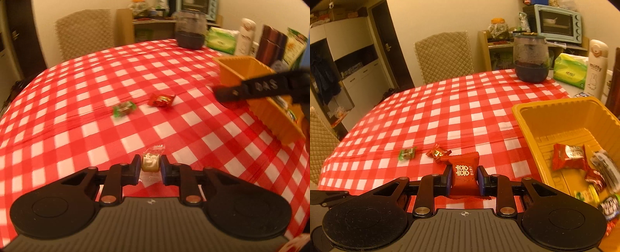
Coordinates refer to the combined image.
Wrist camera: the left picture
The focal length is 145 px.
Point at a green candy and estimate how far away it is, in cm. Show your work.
Position in the image: (124, 108)
Opposite edges: (112, 113), (135, 104)
Apparent span = sqrt((135 - 112)^2 + (113 - 104)^2) = 25 px
Actual span ≈ 4.2 cm
Depth = focal length * actual span / apparent span = 145 * 4.2 / 25 = 24.4 cm
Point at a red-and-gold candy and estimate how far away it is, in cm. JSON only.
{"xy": [162, 100], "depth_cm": 25.2}
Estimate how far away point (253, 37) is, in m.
0.377
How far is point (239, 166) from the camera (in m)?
0.177
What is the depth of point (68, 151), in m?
0.196
